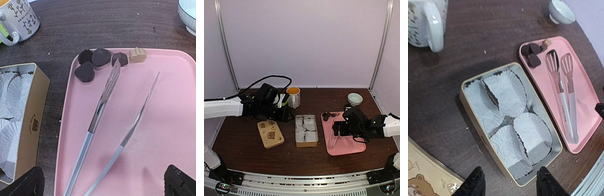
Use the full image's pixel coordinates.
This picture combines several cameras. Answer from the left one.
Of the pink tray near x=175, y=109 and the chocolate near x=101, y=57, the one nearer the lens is the pink tray.
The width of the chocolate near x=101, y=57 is 3.1 cm.
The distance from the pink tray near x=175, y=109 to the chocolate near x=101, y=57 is 14.3 cm.
